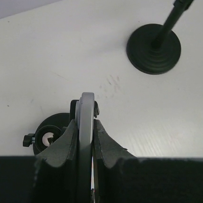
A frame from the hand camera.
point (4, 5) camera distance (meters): 0.378
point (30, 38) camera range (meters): 0.394
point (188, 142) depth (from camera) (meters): 0.360
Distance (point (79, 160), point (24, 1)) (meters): 0.411
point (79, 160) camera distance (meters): 0.102
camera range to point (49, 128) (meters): 0.281
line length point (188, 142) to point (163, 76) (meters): 0.138
